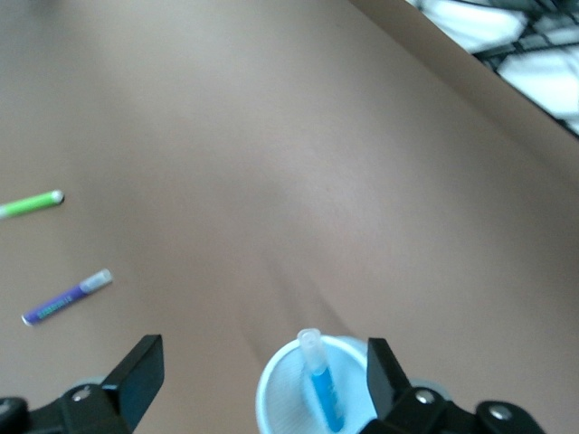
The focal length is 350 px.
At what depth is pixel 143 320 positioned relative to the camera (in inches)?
15.66

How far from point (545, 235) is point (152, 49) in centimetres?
55.0

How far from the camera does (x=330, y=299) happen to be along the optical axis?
34.0 centimetres

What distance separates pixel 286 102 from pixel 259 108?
0.115ft

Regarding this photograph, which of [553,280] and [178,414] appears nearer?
[553,280]

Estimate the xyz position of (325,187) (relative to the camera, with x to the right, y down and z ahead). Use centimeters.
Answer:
(3.6, -3.3, 37.4)

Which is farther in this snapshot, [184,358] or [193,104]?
[193,104]

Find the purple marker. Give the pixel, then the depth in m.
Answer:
(66, 296), 0.429 m

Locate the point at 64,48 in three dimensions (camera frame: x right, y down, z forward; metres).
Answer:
(-0.385, -0.289, 0.588)

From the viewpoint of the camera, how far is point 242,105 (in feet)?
1.437

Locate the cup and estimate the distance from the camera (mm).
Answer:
(285,401), 275 mm

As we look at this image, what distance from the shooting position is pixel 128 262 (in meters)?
0.426

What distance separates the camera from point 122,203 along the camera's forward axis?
0.454m

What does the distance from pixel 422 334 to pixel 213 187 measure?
274 millimetres

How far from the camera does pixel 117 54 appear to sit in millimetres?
541

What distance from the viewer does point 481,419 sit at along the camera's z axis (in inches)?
3.71

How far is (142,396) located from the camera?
0.129 m

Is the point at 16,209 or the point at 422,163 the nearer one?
the point at 422,163

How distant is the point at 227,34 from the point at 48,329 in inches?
17.80
